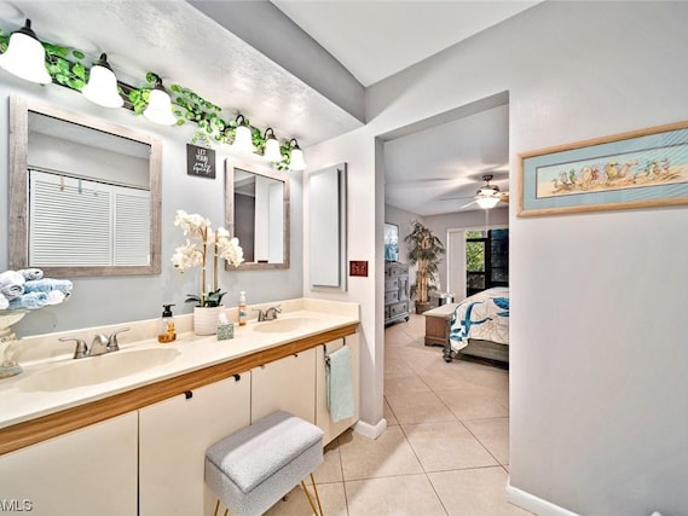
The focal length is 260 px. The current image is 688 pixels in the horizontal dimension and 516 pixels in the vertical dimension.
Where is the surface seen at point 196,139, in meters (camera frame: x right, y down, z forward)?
(-0.95, -0.76, 1.65)

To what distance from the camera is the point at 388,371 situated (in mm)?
3103

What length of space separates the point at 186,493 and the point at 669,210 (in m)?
2.26

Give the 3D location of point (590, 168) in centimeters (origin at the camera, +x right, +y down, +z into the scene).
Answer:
(113, -41, 123)

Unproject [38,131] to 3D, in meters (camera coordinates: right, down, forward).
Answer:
(-1.39, -0.58, 1.15)

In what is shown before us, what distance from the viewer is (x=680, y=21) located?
1.07 metres

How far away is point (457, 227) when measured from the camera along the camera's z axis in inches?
259

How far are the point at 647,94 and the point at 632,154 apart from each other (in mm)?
240

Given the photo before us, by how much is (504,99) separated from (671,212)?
36.7 inches

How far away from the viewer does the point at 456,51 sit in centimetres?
161

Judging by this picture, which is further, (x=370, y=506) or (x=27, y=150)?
(x=370, y=506)

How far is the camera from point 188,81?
4.68 feet

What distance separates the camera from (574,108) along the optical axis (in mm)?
1260

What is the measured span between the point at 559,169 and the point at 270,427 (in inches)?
73.4

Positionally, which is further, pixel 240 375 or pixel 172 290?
pixel 172 290

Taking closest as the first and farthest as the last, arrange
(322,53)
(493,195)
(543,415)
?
(543,415) → (322,53) → (493,195)

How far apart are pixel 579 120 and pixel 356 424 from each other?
2.31 m

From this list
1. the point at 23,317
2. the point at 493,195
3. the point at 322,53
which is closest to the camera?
the point at 23,317

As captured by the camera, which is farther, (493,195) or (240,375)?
(493,195)

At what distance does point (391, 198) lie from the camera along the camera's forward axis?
5225 millimetres

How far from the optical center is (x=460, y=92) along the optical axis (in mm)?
1598

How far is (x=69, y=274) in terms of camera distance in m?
1.21

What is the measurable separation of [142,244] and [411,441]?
2.19 m
